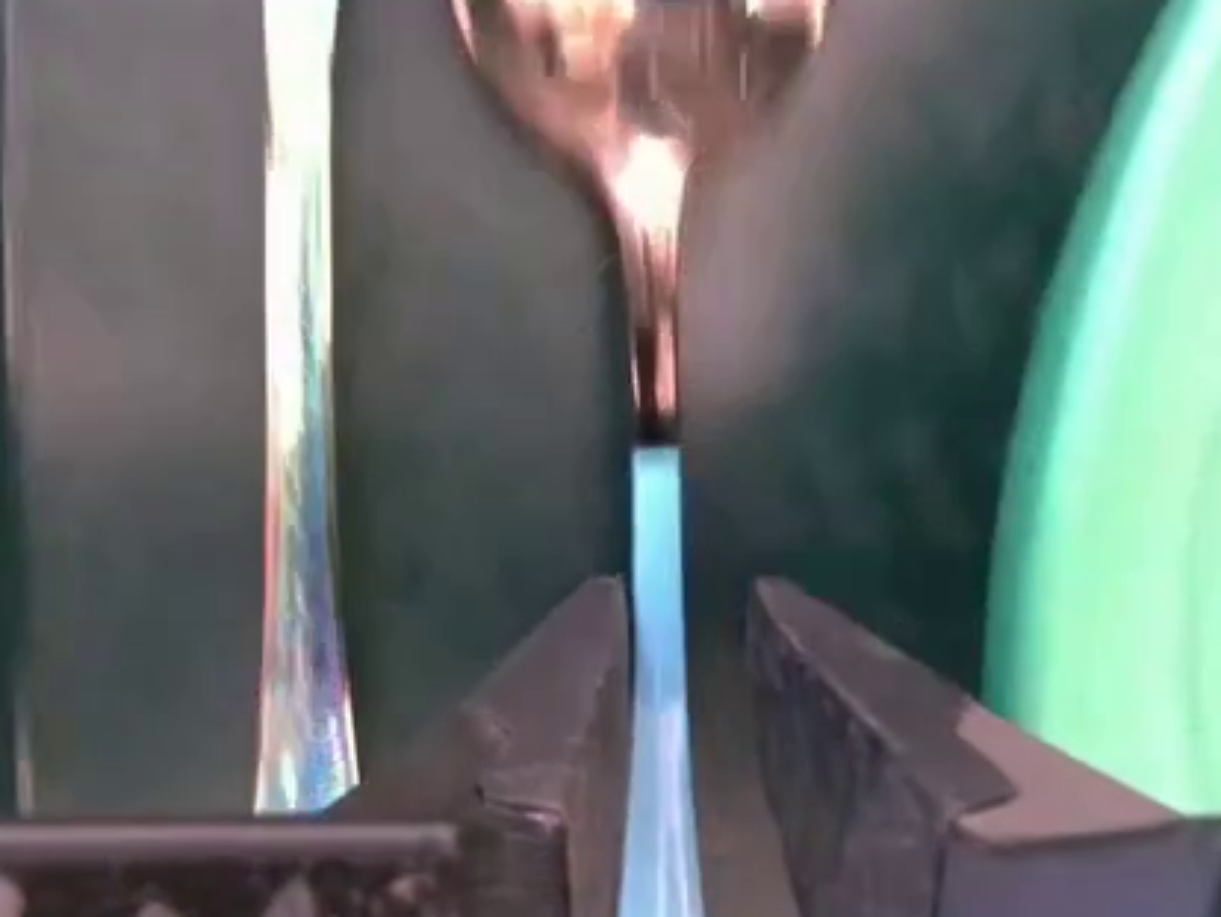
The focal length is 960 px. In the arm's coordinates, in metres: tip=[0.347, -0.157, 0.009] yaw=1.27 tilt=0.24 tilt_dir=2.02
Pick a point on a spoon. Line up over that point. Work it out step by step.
Spoon: at (647, 89)
Where the gripper would land: (689, 618)
Gap right in the picture ~ -0.005 m
Gap up in the picture ~ 0.058 m
Picture right, in the arm's axes = (cos(yaw), sin(yaw)) = (cos(1.27), sin(1.27)) = (0.296, 0.955)
Picture up, in the arm's axes = (-sin(yaw), cos(yaw)) = (-0.955, 0.296)
Move = gap right * picture right + gap up * picture up = -0.005 * (0.296, 0.955) + 0.058 * (-0.955, 0.296) = (-0.057, 0.012) m
Goal = tip + move = (0.347, -0.157) + (-0.057, 0.012) = (0.290, -0.145) m
Distance to move = sqrt((-0.057)**2 + 0.012**2) = 0.058 m
Already lined up (within 0.02 m)? 0.058 >= 0.02, so no
